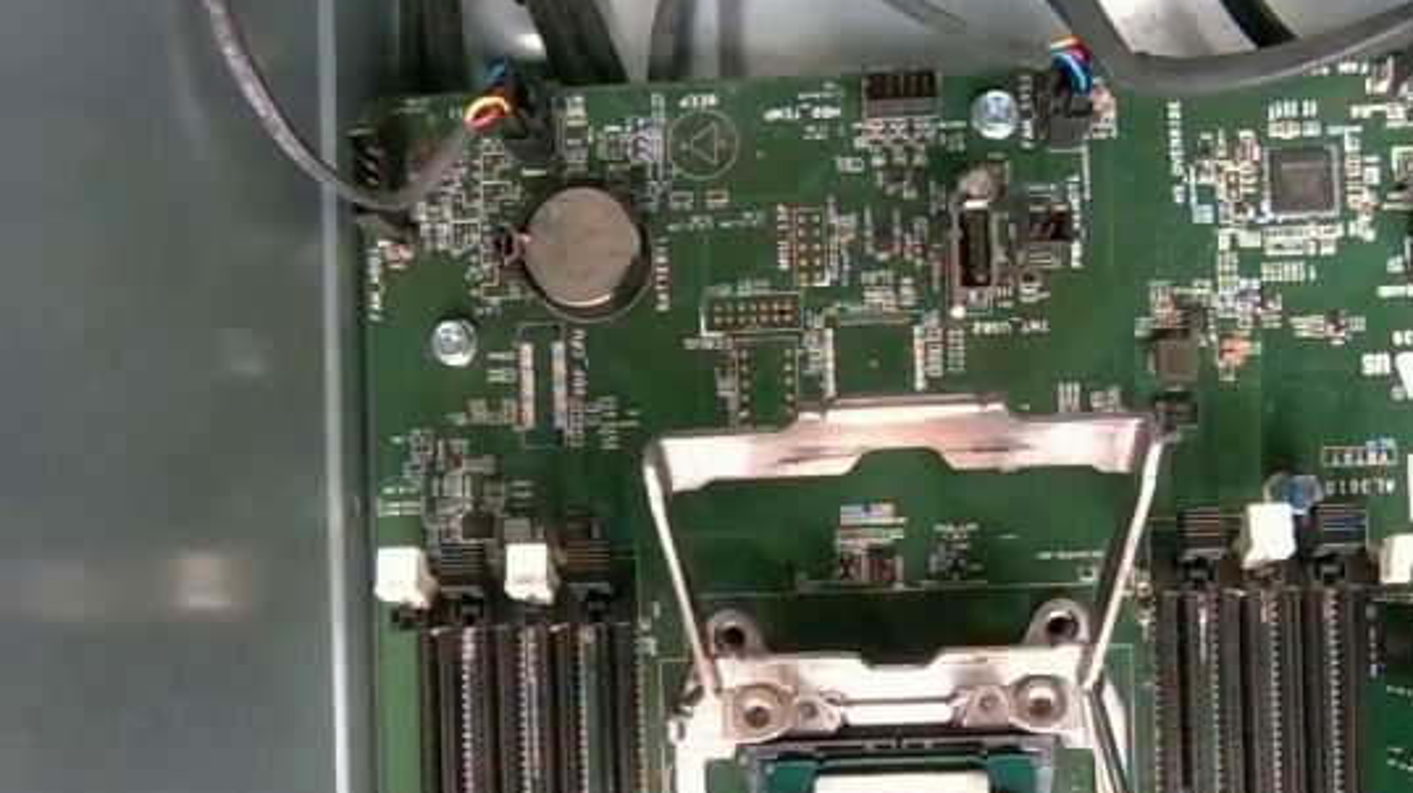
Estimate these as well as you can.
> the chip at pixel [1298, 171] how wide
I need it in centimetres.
1.1 cm
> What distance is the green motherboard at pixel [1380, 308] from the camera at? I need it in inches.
6.9 in
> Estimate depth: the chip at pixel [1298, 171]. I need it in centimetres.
17.5 cm
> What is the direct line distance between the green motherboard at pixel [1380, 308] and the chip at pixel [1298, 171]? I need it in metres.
0.027 m
